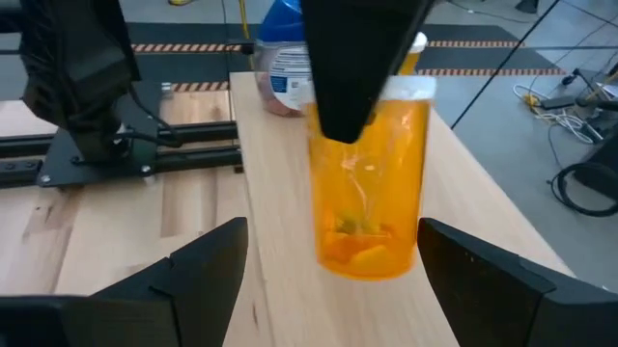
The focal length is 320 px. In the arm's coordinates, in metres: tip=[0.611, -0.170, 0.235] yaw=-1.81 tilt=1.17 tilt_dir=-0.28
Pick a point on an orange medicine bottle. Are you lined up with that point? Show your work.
Orange medicine bottle: pixel (372, 183)
Going straight down, the gripper lands at: (330, 253)
Offset right in the picture ≈ 0.012 m
Offset up in the picture ≈ 0.011 m
Picture right, in the arm's axes = (cos(yaw), sin(yaw)) = (cos(-1.81), sin(-1.81)) = (-0.237, -0.972)
Picture up, in the arm's axes = (-sin(yaw), cos(yaw)) = (0.972, -0.237)
Move = offset right * picture right + offset up * picture up = 0.012 * (-0.237, -0.972) + 0.011 * (0.972, -0.237) = (0.008, -0.014) m
Target = tip + move = (0.611, -0.170) + (0.008, -0.014) = (0.619, -0.184) m
Length of the move = sqrt(0.008^2 + (-0.014)^2) = 0.016 m
Lined up (within 0.02 m)? 0.016 < 0.02, so yes
